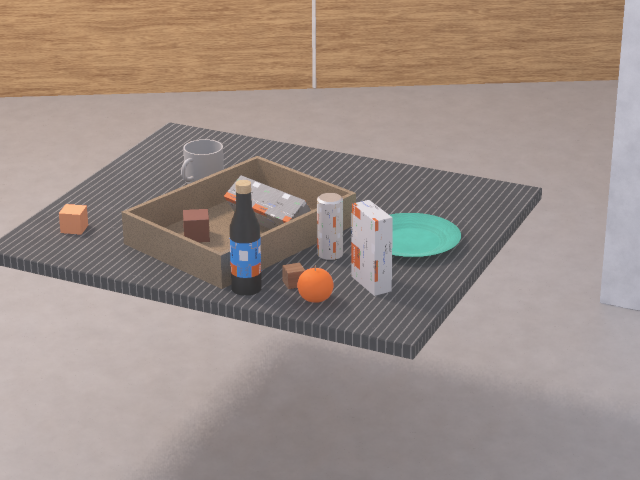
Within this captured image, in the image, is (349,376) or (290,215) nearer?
(290,215)

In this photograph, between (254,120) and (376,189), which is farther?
(254,120)

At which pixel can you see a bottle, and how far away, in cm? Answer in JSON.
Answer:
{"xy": [245, 244], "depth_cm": 300.3}

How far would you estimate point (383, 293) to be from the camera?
3057 millimetres

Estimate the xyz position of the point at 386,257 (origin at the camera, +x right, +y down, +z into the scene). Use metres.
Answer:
(0.130, 0.034, 3.024)

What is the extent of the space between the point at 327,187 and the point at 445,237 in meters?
0.286

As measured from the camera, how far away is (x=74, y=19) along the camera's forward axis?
559.5cm

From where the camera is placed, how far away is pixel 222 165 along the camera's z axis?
3.533m

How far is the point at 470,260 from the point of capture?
3.184m

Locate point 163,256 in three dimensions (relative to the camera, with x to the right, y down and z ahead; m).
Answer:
(-0.322, 0.034, 3.179)

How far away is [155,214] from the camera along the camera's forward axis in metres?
3.292

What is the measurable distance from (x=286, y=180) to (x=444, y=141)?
1.948m

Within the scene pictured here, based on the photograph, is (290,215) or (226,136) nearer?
(290,215)

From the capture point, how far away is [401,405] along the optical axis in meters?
3.805

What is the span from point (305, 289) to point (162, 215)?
466 millimetres

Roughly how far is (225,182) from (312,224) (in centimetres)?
29.1

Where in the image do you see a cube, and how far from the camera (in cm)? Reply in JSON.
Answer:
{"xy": [196, 225], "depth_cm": 324.2}

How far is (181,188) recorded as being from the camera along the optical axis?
3333 mm

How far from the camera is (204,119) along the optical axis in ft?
18.047
